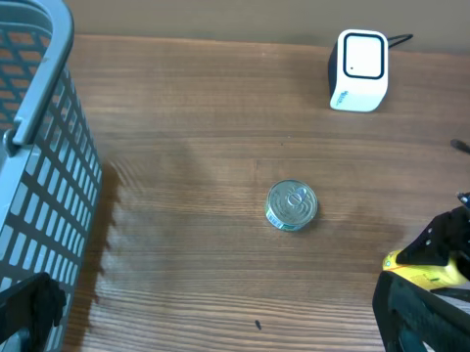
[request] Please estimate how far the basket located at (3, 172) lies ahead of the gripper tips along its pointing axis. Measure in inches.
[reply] approx. 5.1 in
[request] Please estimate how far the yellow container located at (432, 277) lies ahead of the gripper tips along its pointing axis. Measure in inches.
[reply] approx. 8.4 in
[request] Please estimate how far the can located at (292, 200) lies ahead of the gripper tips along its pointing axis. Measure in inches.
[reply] approx. 13.5 in
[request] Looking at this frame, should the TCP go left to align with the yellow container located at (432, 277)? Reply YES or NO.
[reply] NO
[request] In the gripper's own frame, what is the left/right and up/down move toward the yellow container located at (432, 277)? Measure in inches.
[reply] right by 10.2 in, down by 7.9 in
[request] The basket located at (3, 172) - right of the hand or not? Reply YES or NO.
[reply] NO
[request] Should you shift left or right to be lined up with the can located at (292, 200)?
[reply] right
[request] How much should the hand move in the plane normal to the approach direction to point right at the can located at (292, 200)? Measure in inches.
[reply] right by 4.5 in, down by 6.7 in
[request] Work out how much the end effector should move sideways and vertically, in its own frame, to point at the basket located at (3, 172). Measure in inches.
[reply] left by 5.9 in, down by 0.9 in
